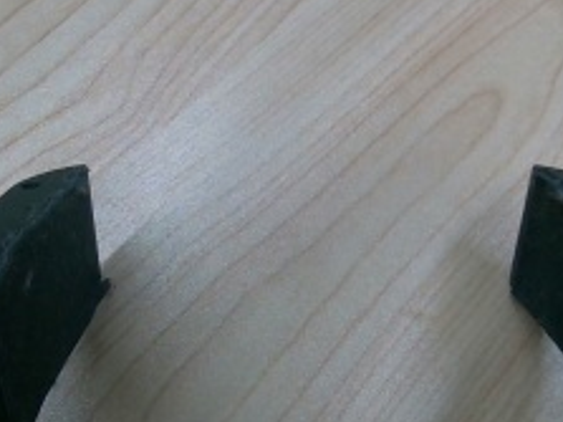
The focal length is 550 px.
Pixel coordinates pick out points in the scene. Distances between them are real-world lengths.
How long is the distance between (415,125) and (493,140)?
17 millimetres

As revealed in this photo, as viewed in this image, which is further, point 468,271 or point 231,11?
point 231,11

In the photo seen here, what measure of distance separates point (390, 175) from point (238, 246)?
0.111 ft

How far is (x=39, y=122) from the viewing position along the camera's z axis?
11.5 centimetres

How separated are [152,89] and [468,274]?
7.5cm

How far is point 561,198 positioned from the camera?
0.078 meters

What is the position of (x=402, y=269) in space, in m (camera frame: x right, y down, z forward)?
(0.023, 0.011, 0.104)

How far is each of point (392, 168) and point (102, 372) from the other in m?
0.068

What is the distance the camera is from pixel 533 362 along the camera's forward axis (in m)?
0.097

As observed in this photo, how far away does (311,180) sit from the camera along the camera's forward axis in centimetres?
11.1

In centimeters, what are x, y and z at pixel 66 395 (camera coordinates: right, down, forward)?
(-3.7, 3.2, 9.3)

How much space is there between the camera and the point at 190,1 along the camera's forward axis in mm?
129

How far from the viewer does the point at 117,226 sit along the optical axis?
0.106 m

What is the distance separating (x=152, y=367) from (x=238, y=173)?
4.1cm

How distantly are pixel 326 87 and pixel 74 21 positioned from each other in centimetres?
6.1

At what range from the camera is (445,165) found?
0.370 feet

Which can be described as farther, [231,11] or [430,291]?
[231,11]

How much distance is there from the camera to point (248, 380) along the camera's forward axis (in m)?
0.095

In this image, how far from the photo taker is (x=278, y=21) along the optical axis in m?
0.127

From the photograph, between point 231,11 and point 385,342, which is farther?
point 231,11

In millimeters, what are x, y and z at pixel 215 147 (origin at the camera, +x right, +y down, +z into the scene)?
(-14, -13, 114)
